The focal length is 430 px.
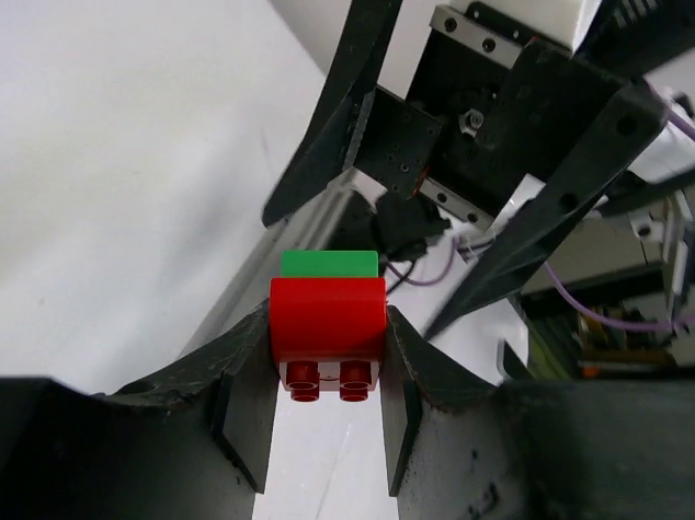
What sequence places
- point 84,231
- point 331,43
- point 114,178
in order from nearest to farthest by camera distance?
point 84,231 → point 114,178 → point 331,43

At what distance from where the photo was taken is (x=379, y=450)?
53.4 cm

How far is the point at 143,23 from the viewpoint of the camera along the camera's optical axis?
46.6cm

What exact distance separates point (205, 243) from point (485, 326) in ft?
2.016

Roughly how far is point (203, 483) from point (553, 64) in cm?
19.1

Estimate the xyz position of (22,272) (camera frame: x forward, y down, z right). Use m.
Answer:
(0.312, 0.009, -0.238)

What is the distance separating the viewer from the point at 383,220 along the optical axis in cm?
51.8

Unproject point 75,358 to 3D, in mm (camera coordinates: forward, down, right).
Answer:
(319, 74, -204)

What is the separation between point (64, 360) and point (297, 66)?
1.731ft

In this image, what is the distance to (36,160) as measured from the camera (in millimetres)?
343

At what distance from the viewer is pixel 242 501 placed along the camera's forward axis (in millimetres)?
95

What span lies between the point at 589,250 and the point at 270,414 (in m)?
3.936

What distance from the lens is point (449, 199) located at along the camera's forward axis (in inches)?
9.44

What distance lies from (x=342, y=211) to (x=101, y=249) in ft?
1.115

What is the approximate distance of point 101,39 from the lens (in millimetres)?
422

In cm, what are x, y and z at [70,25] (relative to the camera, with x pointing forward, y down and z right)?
(40.2, -22.0, -26.0)

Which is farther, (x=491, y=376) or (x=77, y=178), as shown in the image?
(x=491, y=376)

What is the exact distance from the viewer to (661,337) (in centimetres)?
400.0

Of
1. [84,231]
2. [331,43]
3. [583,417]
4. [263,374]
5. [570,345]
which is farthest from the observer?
[570,345]

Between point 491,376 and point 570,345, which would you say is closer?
point 491,376

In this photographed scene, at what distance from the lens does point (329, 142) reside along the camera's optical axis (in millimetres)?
212

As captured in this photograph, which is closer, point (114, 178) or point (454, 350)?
point (114, 178)

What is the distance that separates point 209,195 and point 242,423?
0.402m
